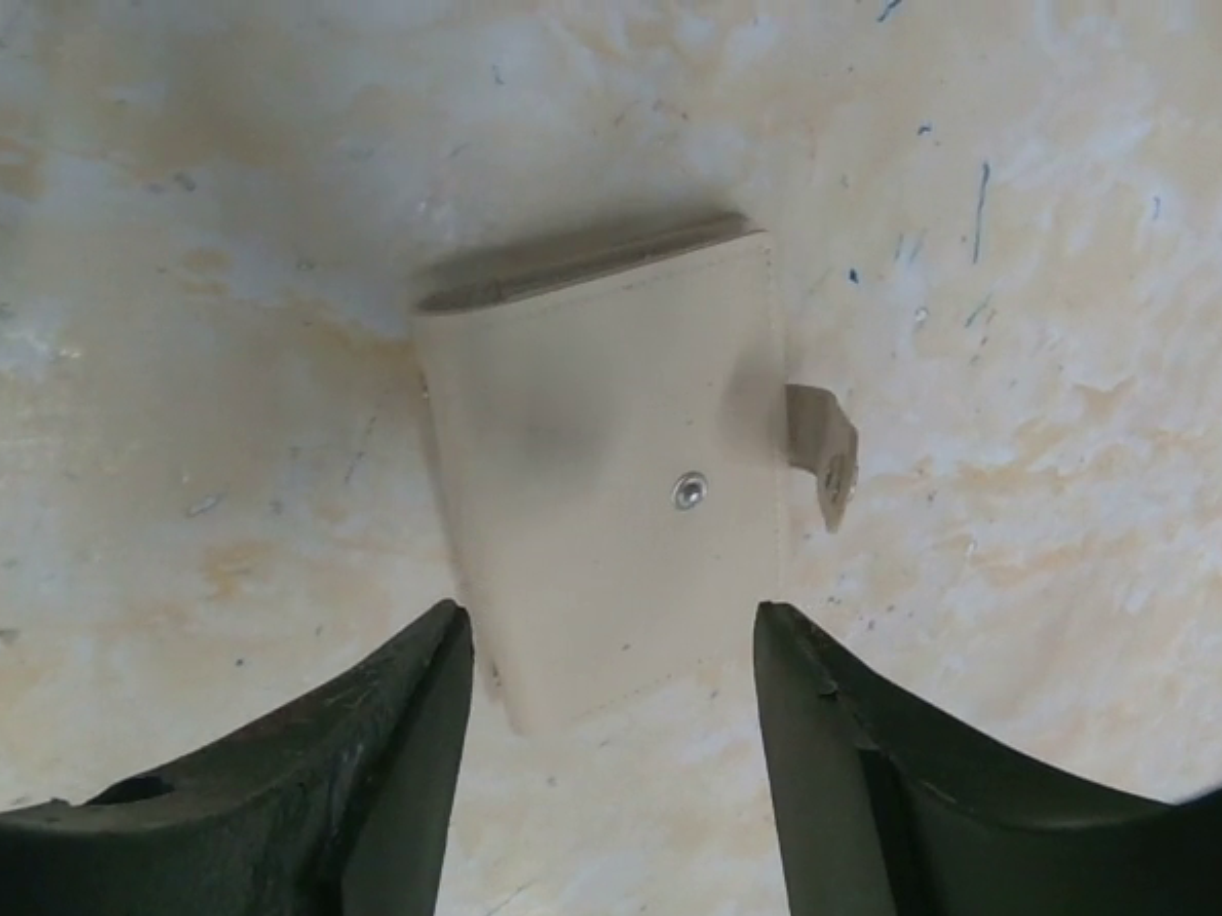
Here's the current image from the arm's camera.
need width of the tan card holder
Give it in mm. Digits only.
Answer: 92
